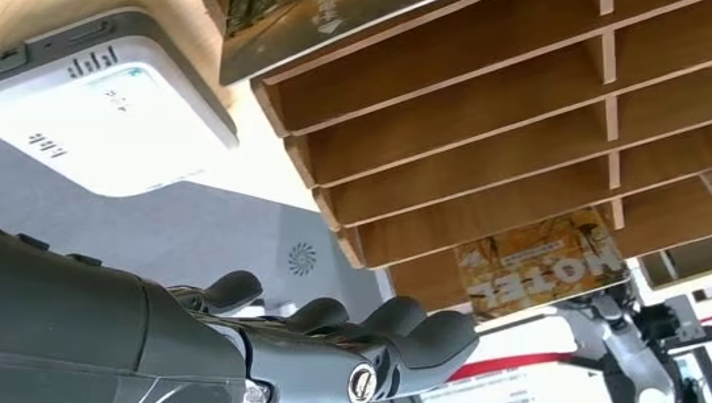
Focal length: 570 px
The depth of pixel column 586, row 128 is 21.1 centimetres.
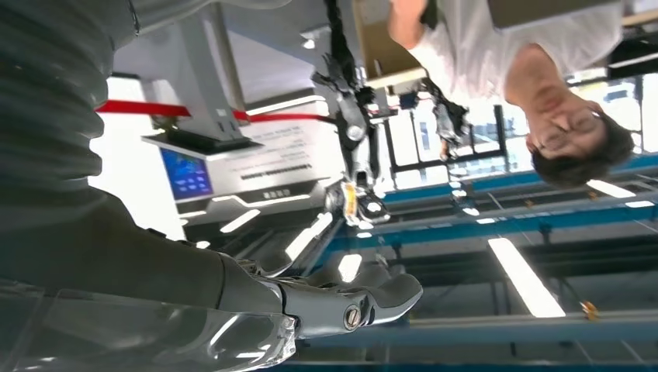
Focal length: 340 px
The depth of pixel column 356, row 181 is 205.0 centimetres.
